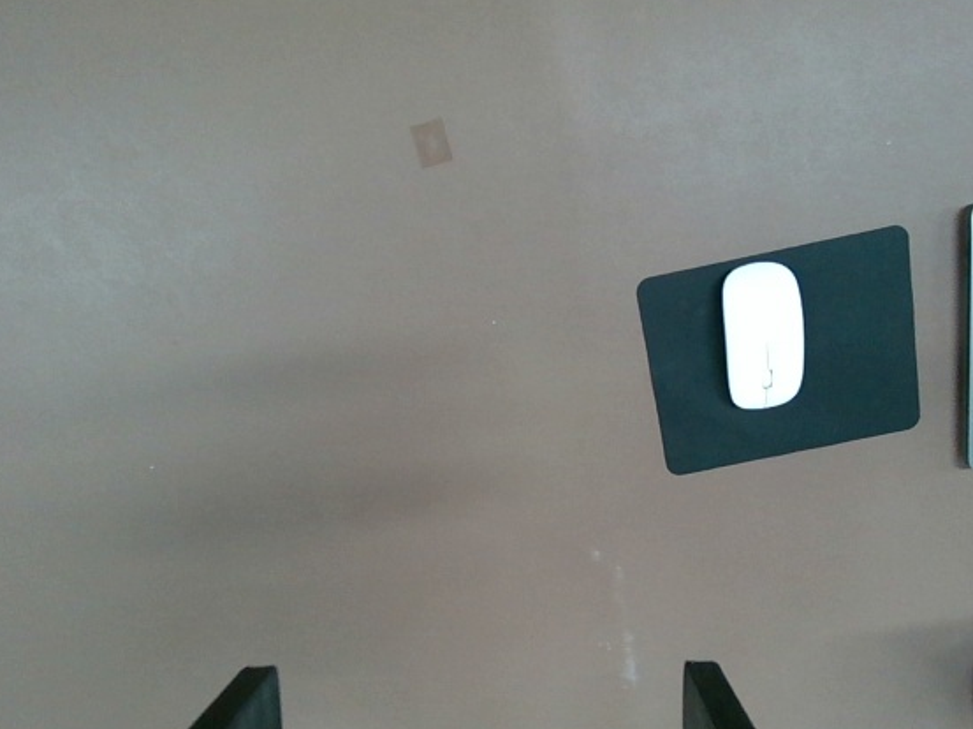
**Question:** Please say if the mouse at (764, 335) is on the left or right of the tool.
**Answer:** right

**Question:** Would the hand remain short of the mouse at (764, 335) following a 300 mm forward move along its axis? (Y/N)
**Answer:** Y

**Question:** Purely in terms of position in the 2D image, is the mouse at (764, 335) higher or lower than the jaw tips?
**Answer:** higher

